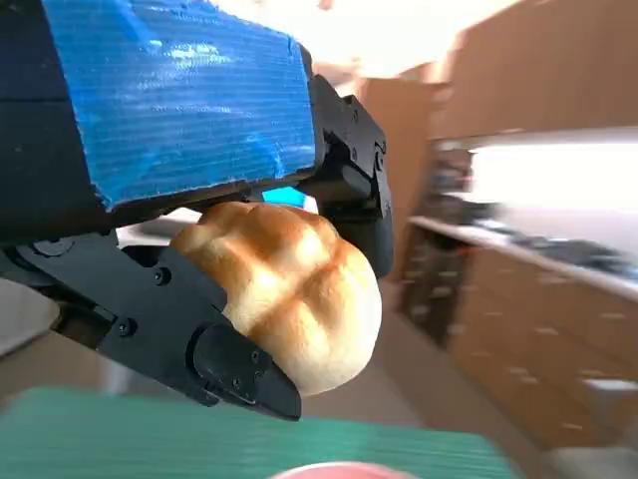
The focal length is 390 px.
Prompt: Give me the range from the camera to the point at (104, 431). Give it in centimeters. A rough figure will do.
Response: ~40 centimeters

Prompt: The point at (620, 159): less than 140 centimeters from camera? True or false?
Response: false

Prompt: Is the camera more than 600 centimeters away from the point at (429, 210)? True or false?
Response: false

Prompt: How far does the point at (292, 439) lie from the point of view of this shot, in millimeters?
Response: ~460 millimeters

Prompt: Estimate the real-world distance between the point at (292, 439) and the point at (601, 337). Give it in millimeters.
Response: ~1805 millimeters

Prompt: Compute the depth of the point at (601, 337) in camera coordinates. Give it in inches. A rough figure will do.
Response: ~67 inches

